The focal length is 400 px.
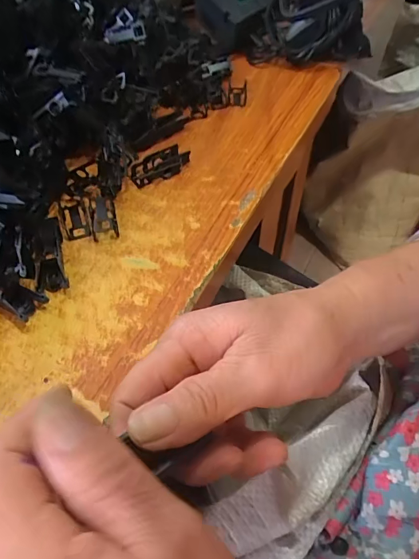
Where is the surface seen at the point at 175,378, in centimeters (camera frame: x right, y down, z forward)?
(-1.6, 4.5, 18.2)

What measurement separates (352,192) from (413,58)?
37.2 cm

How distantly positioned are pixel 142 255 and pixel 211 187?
0.090m

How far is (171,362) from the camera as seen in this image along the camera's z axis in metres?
0.181

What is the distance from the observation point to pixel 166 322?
0.248m

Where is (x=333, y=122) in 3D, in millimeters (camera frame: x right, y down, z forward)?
(262, -329, 837)

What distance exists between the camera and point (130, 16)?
401 millimetres

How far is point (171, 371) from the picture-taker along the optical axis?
181 millimetres

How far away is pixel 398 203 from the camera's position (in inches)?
39.31

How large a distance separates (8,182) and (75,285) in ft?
0.280

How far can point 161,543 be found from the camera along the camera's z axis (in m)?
0.116

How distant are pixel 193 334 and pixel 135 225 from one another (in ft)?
0.489

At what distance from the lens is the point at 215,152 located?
0.367m

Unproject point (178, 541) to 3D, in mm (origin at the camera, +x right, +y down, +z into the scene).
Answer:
(-9, 78, 119)

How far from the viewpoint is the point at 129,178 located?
34.1 centimetres

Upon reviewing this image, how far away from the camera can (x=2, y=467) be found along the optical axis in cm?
13.0

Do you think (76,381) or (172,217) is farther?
(172,217)

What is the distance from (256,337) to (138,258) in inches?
5.47

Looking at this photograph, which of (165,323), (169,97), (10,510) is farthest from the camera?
(169,97)

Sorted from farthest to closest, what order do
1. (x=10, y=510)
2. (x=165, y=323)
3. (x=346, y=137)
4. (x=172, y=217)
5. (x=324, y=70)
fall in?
1. (x=346, y=137)
2. (x=324, y=70)
3. (x=172, y=217)
4. (x=165, y=323)
5. (x=10, y=510)

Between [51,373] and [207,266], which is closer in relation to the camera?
[51,373]

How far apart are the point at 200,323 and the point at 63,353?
0.328 feet

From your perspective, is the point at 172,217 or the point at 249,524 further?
the point at 172,217
